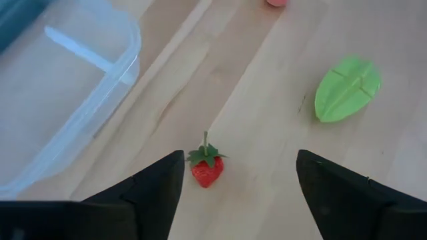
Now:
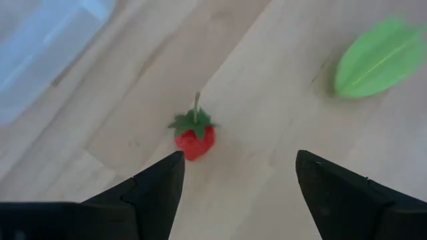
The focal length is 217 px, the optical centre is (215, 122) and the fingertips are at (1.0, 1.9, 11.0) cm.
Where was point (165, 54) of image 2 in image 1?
[178, 104]
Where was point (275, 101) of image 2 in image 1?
[270, 131]
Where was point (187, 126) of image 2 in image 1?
[199, 158]
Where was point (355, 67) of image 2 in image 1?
[328, 96]
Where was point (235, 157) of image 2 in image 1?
[242, 181]
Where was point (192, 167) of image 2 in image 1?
[206, 192]
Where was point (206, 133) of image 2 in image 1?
[215, 162]
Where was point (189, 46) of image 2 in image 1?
[196, 95]
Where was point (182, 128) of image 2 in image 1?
[196, 160]
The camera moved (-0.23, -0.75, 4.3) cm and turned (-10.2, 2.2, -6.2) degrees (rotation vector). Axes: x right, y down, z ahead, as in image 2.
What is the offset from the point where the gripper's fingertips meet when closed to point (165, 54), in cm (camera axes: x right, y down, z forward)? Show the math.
In image 1: (178, 104)
Lens distortion: small
Corrected for the turn = (178, 104) rotated by (10.2, -2.2, 6.2) degrees = (172, 59)
Disparity in x = 172 - 165 = 7 px, too small to triangulate
Depth by eye ~ 18.1 cm
Right of the camera = (x - centre x) * depth / focal length = (165 - 215) * 18.1 / 217 = -4.2 cm
Down from the camera = (y - centre y) * depth / focal length = (54 - 122) * 18.1 / 217 = -5.7 cm
From the fingertips = (right, down, depth) - fingertips = (-4.2, -5.7, 18.1) - (1.0, 1.9, 11.0) = (-5.2, -7.6, 7.1) cm
Would the fingertips close on that exact spot? no
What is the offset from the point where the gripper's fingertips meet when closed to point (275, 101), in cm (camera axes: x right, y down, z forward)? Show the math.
In image 1: (270, 131)
Lens distortion: small
Corrected for the turn = (270, 131) rotated by (10.2, -2.2, 6.2) degrees = (262, 98)
Disparity in x = 262 - 275 = -13 px
Pixels from centre = 262 - 215 = 47 px
Depth = (focal length * move right - pixels from centre * move ahead) / disparity = (217 * (-0.23) - 47 * 4.3) / (-13) = (-49.91 - 202.1) / (-13) = -252.01 / (-13) = 19.4 cm
Right of the camera = (x - centre x) * depth / focal length = (275 - 215) * 19.4 / 217 = 5.4 cm
Down from the camera = (y - centre y) * depth / focal length = (101 - 122) * 19.4 / 217 = -1.9 cm
From the fingertips = (right, down, depth) - fingertips = (5.4, -1.9, 19.4) - (1.0, 1.9, 11.0) = (4.4, -3.8, 8.4) cm
Would the fingertips close on that exact spot? no
